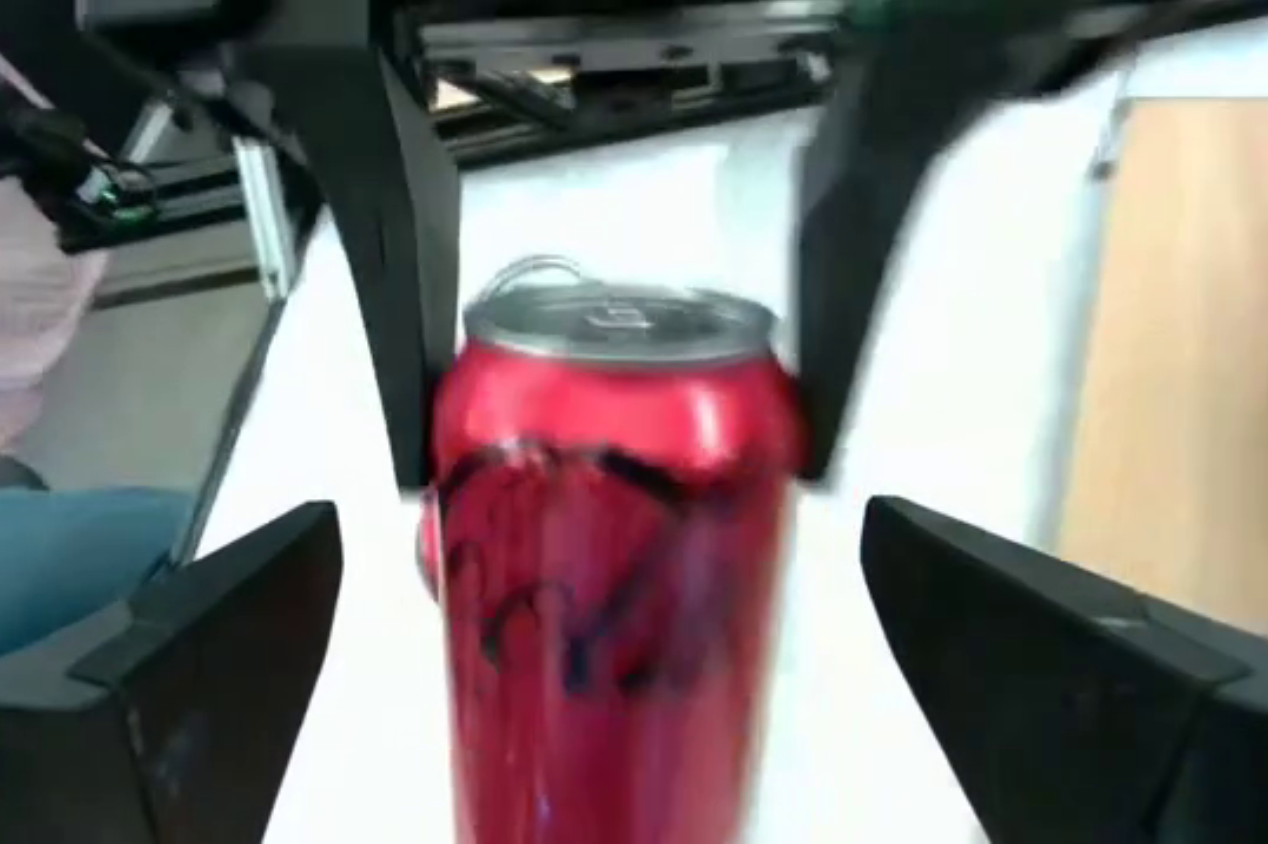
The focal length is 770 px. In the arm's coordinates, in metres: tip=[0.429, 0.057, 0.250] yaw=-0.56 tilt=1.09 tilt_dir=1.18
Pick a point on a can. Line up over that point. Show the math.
Can: at (609, 538)
Going straight down, the gripper lands at: (617, 582)
Offset right in the image ≈ 0.000 m
Offset up in the image ≈ 0.005 m
Image right, in the arm's axes = (cos(yaw), sin(yaw)) = (cos(-0.56), sin(-0.56)) = (0.847, -0.531)
Image up, in the arm's axes = (-sin(yaw), cos(yaw)) = (0.531, 0.847)
Move = offset right · image right + offset up · image up = 0.000 · (0.847, -0.531) + 0.005 · (0.531, 0.847) = (0.003, 0.004) m
Goal = tip + move = (0.429, 0.057) + (0.003, 0.004) = (0.432, 0.061) m
Length of the move = √(0.003² + 0.004²) = 0.005 m
Lined up to begin with (within 0.02 m)? 0.005 < 0.02, so yes
